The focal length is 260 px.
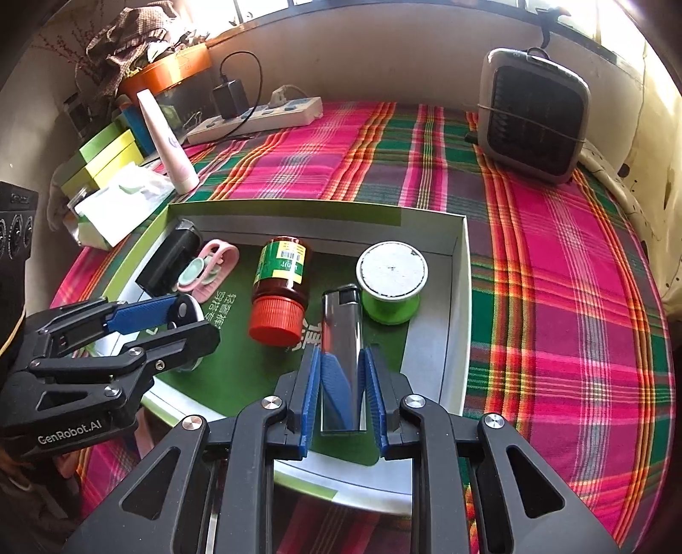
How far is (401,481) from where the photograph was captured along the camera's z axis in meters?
0.094

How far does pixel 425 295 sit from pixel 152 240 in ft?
0.727

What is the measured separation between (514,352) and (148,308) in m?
0.222

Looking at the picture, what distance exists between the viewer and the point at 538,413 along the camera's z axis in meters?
0.097

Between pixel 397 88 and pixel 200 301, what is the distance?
45.4 cm

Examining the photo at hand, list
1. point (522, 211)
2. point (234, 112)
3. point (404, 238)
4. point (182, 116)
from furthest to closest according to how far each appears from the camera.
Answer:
point (182, 116) → point (234, 112) → point (522, 211) → point (404, 238)

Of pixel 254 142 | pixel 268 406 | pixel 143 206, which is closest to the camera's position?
pixel 268 406

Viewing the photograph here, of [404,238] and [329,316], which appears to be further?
[404,238]

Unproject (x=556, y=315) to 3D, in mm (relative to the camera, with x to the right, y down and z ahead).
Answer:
(140, 19, 126)

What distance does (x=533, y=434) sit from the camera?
9.2cm

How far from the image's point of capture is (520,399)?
10.5 centimetres

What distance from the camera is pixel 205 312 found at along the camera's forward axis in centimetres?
16.2

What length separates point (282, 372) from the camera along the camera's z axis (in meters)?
0.134

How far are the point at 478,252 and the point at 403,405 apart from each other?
129mm

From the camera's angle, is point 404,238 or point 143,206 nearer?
point 404,238

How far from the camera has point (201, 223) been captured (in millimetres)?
201

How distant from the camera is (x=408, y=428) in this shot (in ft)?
0.230

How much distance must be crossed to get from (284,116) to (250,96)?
26.8 cm

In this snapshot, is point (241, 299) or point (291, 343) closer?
point (291, 343)

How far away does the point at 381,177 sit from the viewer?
0.729ft

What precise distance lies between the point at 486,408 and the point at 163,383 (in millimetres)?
191

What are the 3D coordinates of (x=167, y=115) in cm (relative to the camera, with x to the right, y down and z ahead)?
(-38.9, -38.7, 40.5)

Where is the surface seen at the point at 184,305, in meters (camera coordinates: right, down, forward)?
(-0.093, 0.012, 0.138)
